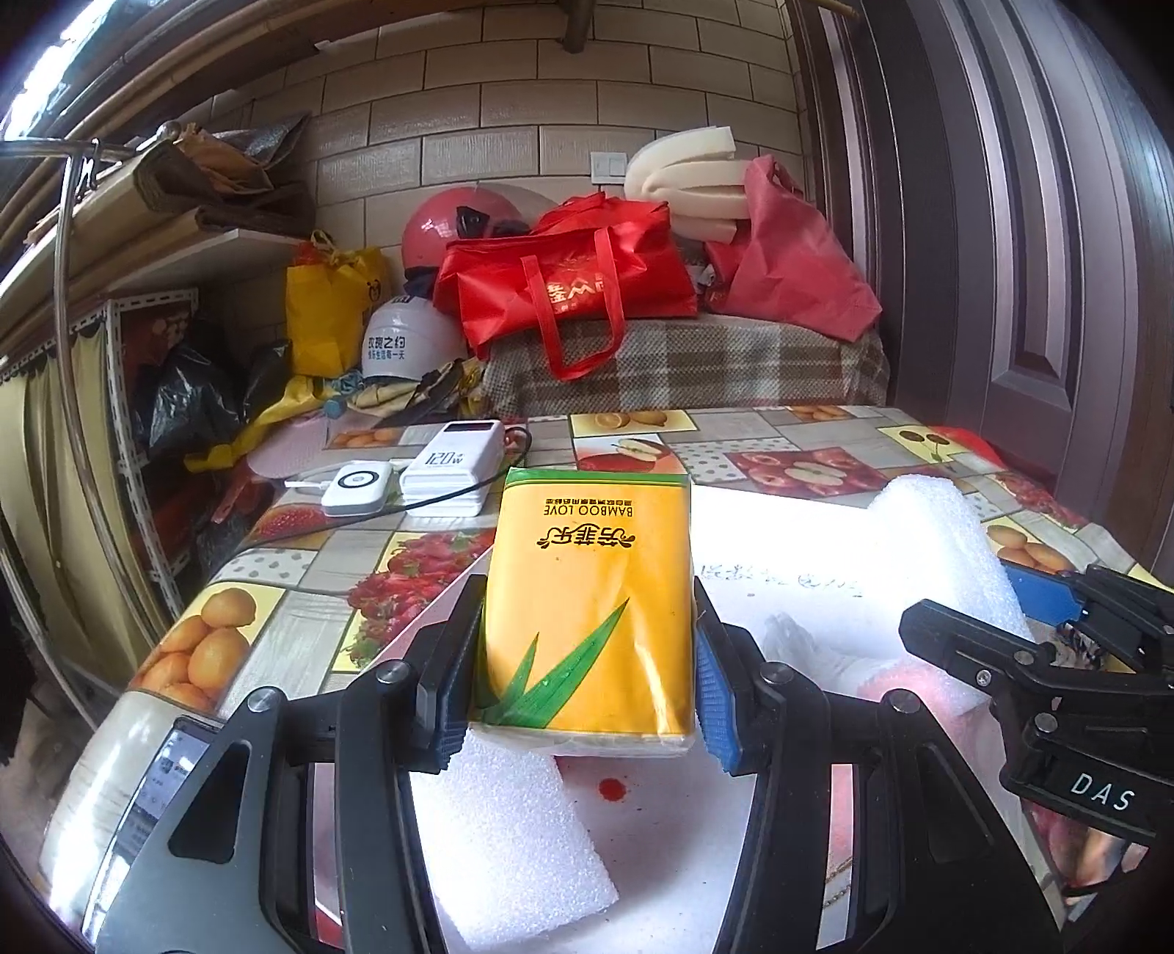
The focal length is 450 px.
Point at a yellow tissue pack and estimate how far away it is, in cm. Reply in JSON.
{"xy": [588, 610], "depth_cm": 9.6}
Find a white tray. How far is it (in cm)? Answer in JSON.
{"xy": [661, 845], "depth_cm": 11.9}
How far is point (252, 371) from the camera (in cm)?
68.7
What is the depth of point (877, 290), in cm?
71.4
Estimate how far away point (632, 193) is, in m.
0.696
